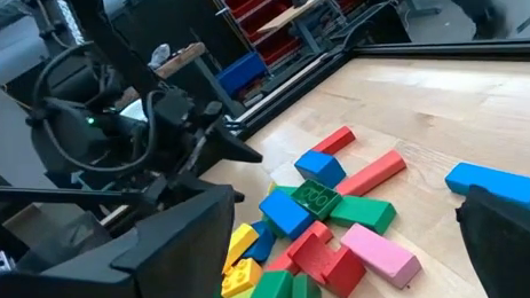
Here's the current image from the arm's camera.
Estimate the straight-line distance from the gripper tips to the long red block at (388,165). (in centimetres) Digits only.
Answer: 28.1
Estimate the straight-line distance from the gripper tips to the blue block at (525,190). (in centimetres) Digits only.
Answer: 20.6
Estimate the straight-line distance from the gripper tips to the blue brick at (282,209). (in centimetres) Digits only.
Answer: 28.8
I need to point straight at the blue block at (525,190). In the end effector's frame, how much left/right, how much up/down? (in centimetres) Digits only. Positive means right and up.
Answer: 13.8, -7.2
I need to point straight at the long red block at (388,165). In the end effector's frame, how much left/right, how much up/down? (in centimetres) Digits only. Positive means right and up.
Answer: 6.4, -10.8
